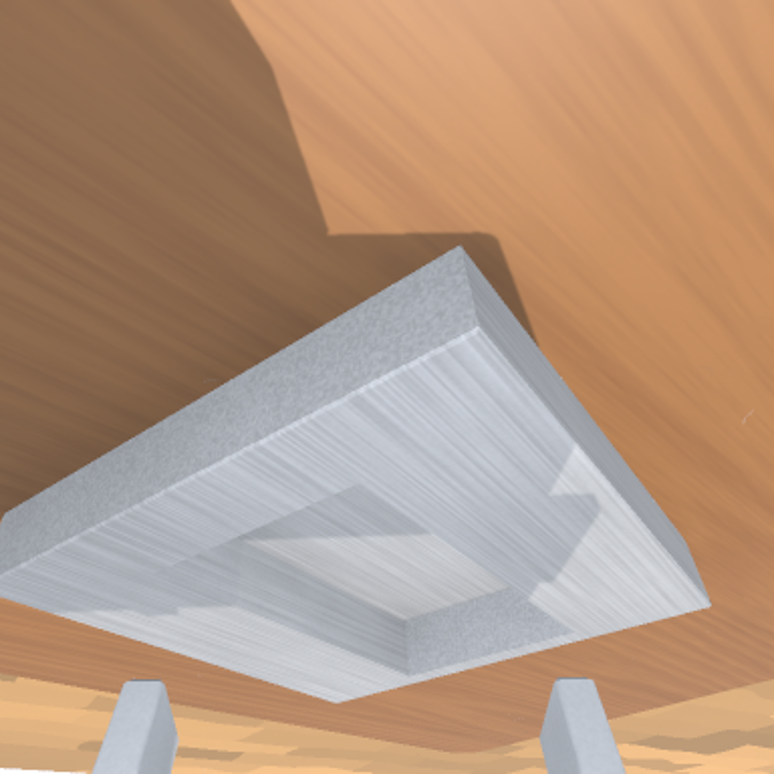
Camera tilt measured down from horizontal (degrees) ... 41
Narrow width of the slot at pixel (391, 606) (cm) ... 5
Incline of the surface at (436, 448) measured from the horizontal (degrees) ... 0
